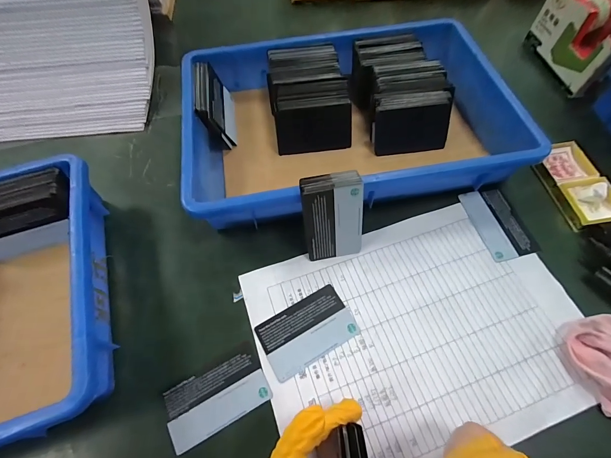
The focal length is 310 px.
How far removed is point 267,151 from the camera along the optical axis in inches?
15.27

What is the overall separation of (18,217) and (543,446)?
19.50 inches

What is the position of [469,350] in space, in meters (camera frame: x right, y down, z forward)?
(0.147, 0.109, 0.280)

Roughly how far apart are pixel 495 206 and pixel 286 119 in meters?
0.255

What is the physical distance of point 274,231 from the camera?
1.088 feet

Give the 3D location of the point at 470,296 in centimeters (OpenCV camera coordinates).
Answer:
(16.0, 6.5, 30.2)

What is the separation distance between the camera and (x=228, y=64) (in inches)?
15.71

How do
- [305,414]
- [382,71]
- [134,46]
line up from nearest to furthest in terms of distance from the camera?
[305,414], [382,71], [134,46]

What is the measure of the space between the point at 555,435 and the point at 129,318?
38.3 centimetres

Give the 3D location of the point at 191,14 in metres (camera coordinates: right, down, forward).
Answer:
(-0.196, -0.369, 0.538)

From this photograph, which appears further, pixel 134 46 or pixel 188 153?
pixel 134 46

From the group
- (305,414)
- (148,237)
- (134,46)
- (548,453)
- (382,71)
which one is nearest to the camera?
(305,414)

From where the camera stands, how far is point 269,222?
33.0 cm

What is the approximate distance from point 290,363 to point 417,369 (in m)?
0.111

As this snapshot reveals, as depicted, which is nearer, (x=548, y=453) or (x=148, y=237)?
(x=548, y=453)

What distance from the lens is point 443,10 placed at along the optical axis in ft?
1.839

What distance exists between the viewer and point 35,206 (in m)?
0.292

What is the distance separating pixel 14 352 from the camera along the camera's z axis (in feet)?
0.948

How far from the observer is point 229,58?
39.3 cm

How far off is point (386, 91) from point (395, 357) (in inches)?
11.50

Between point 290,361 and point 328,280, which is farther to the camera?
point 328,280

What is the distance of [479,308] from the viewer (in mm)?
297

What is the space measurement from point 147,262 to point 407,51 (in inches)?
15.77
